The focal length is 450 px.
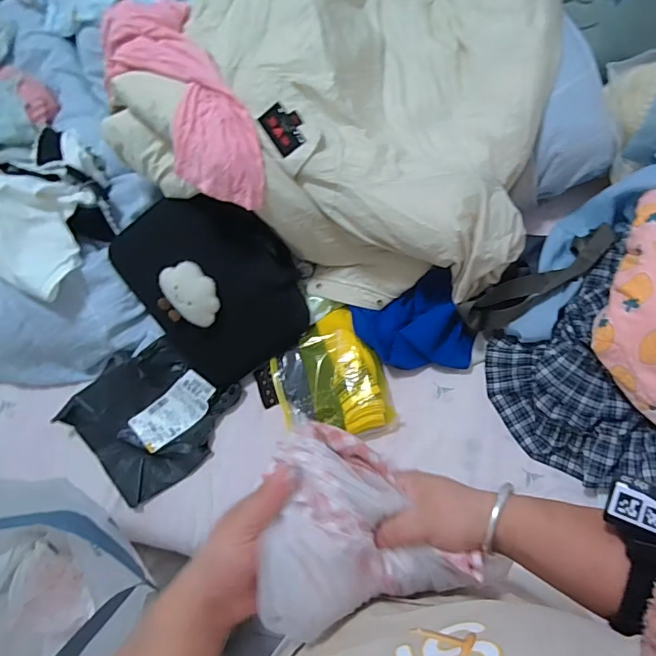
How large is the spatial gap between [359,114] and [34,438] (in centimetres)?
82.1

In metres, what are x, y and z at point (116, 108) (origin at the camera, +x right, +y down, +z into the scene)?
(-0.313, -0.334, 0.774)

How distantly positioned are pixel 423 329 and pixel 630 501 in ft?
1.795

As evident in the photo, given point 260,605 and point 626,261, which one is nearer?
point 260,605

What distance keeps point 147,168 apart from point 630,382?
83.2cm

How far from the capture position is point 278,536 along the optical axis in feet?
1.028

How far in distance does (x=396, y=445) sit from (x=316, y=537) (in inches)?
18.88

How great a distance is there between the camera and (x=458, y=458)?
0.742m

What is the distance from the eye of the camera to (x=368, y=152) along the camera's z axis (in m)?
0.694

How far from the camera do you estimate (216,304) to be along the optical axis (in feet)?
2.572

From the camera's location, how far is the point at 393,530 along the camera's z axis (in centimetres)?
33.5

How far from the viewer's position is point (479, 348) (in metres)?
0.804

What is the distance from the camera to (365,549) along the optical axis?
0.322 meters

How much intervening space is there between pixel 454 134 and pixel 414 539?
25.46 inches

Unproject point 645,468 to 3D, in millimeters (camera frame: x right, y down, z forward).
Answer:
(476, 211, 589)

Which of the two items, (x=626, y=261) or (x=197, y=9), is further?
(x=197, y=9)

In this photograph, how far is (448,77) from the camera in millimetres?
778

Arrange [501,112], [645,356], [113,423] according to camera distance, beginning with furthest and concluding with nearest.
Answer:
[113,423] > [501,112] > [645,356]

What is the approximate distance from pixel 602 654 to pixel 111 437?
2.690ft

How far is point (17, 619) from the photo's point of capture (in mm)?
825

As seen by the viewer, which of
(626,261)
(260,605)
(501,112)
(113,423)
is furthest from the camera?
(113,423)

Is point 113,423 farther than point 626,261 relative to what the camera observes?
Yes

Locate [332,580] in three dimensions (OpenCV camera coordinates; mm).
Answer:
(5, 181, 310)
